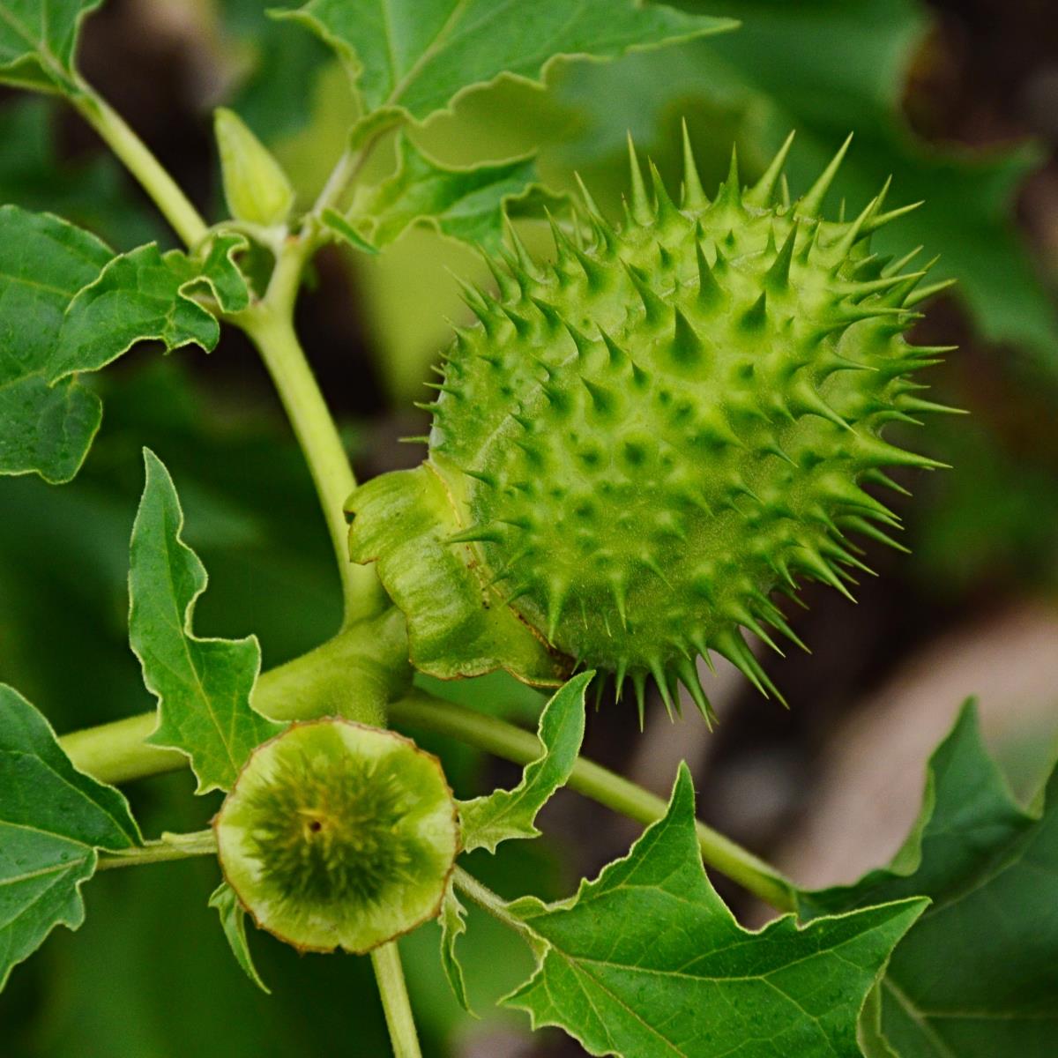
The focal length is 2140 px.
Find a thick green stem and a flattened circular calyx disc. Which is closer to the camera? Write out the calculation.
Thick green stem: pixel (592, 789), depth ≈ 18.5 cm
Flattened circular calyx disc: pixel (339, 835), depth ≈ 15.8 cm
Comparison: 15.8 < 18.5
Closer: flattened circular calyx disc
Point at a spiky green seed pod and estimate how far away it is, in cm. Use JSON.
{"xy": [668, 425], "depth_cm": 16.9}
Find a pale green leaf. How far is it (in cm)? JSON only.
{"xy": [183, 656], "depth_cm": 16.3}
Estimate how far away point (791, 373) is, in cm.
16.9
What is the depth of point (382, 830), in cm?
15.8
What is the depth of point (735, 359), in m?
0.170
